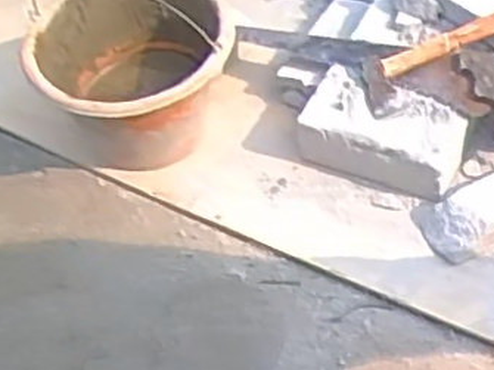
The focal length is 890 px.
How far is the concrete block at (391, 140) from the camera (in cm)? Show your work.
Edges: (304, 106), (460, 163)
Actual size ~ 21.7 cm
Size in pixels = sqrt((460 - 304)**2 + (163 - 106)**2) = 166 px
Distance = focal length * actual size / size in pixels = 890 * 21.7 / 166 = 116.3 cm
